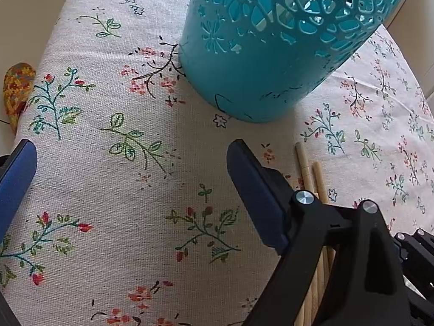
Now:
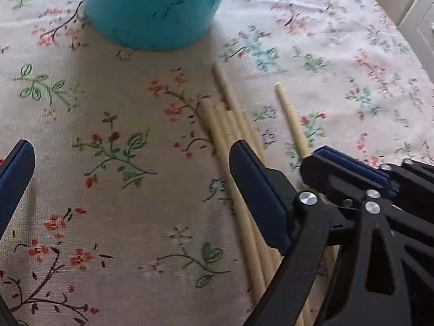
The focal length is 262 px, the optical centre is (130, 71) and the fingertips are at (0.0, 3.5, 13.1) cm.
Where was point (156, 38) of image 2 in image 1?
[256, 112]
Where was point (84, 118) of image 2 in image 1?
[180, 189]
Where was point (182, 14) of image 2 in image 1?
[291, 97]
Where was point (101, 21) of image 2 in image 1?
[204, 81]
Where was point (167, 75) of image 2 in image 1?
[258, 150]
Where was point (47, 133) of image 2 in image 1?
[140, 201]
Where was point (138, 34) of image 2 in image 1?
[242, 105]
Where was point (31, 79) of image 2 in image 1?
[123, 133]
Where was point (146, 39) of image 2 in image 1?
[247, 111]
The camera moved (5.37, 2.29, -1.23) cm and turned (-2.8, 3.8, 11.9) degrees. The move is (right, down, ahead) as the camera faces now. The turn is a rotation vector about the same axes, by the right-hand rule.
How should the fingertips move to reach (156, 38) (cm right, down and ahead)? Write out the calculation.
Match in image 1: (256, 112)
Lens distortion: too large to triangulate
Estimated depth: about 16.2 cm
Right of the camera = (x - centre x) * depth / focal length = (156 - 130) * 16.2 / 262 = 1.6 cm
Down from the camera = (y - centre y) * depth / focal length = (38 - 71) * 16.2 / 262 = -2.0 cm
From the fingertips = (right, down, depth) - fingertips = (1.6, -2.0, 16.2) - (0.0, 3.5, 13.1) = (1.6, -5.5, 3.1) cm
Between the fingers? no
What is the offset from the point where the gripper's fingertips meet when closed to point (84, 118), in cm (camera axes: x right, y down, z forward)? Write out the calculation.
Match in image 1: (180, 189)
Lens distortion: large, but it mostly cancels out here
Corrected for the turn = (180, 189) rotated by (2.8, -3.8, -11.9) degrees = (183, 162)
Shift in x = 183 - 84 = 99 px
Pixels from centre = 183 - 130 = 53 px
Depth = (focal length * move right - pixels from centre * move ahead) / shift = (262 * 5.37 - 53 * (-1.23)) / 99 = (1406.94 - (-65.19)) / 99 = 1472.13 / 99 = 14.9 cm
Right of the camera = (x - centre x) * depth / focal length = (84 - 130) * 14.9 / 262 = -2.6 cm
Down from the camera = (y - centre y) * depth / focal length = (118 - 71) * 14.9 / 262 = 2.7 cm
From the fingertips = (right, down, depth) - fingertips = (-2.6, 2.7, 14.9) - (0.0, 3.5, 13.1) = (-2.6, -0.8, 1.8) cm
Between the fingers? no
